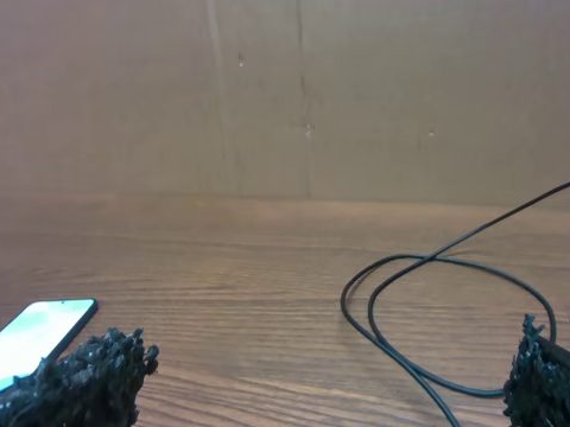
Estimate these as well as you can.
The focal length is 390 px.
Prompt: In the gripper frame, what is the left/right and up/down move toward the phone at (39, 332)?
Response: left by 28.6 cm and down by 19.2 cm

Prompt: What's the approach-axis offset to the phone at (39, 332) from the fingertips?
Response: approx. 21.6 cm

